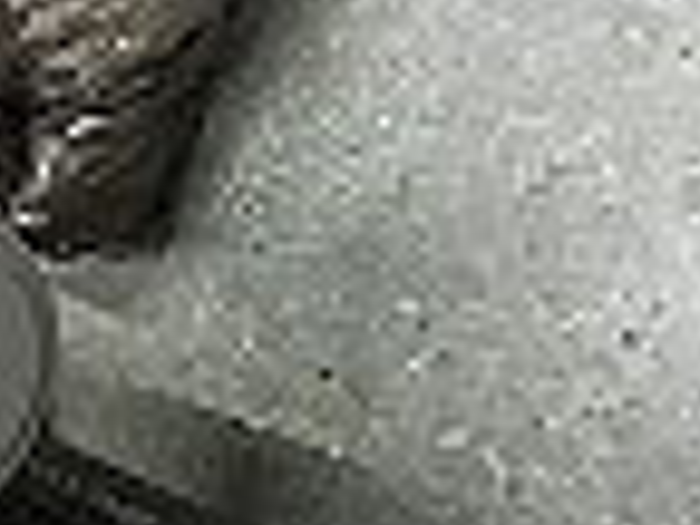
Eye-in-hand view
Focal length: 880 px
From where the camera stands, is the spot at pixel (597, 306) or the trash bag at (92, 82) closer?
The spot at pixel (597, 306) is closer to the camera.
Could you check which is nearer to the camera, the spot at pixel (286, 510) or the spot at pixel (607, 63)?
The spot at pixel (607, 63), by the look of it.
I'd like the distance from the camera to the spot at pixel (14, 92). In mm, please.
535 millimeters or so.
